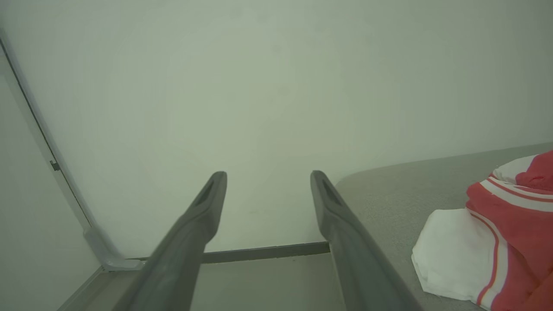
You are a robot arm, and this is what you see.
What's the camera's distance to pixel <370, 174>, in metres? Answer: About 0.530 metres from the camera.
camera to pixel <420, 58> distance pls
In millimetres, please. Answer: Depth: 501 millimetres.
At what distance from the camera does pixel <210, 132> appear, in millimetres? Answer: Looks like 629 millimetres.
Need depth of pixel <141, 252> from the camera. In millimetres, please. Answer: It's about 846 millimetres away.
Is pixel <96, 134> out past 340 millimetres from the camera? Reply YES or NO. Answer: YES.
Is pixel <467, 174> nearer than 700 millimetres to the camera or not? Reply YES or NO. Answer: YES.
